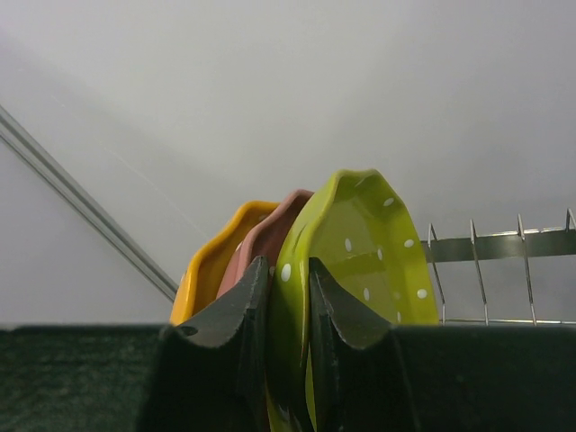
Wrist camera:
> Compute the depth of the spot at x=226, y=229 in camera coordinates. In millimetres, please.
187 millimetres
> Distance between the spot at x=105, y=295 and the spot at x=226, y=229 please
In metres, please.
0.637 metres
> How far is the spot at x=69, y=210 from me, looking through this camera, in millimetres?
659 millimetres
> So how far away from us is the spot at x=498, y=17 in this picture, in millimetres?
270 millimetres
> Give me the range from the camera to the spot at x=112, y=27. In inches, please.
15.5 inches
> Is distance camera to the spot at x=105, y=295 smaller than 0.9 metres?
Yes
